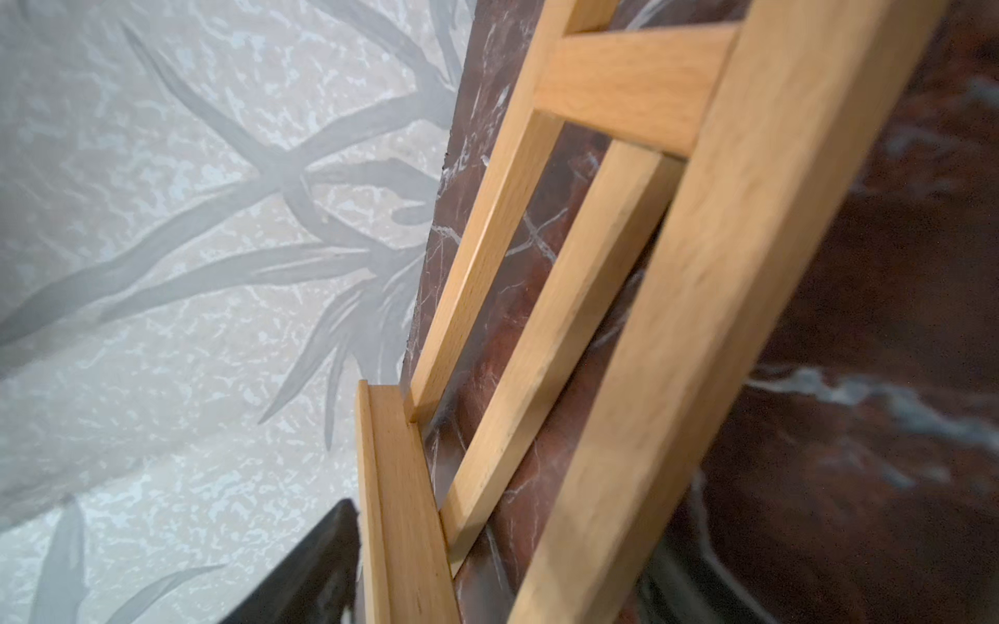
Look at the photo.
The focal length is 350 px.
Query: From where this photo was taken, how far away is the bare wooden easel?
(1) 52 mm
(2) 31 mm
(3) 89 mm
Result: (1) 52 mm
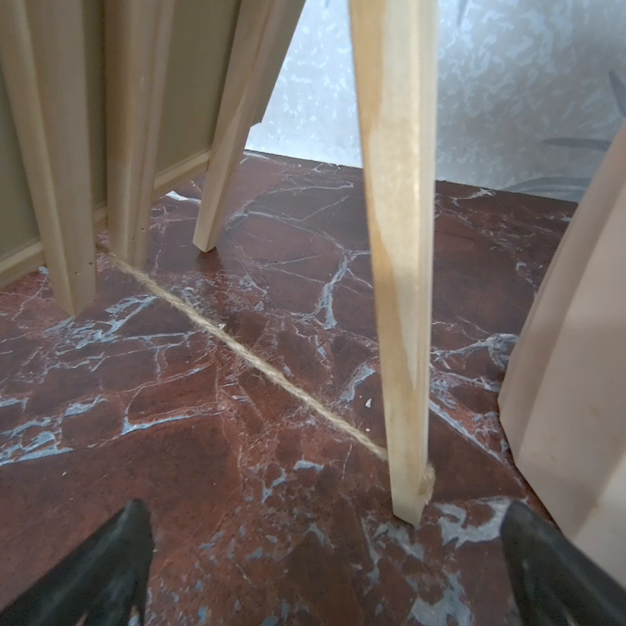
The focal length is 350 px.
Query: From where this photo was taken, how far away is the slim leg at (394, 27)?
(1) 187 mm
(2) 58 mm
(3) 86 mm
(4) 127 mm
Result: (2) 58 mm
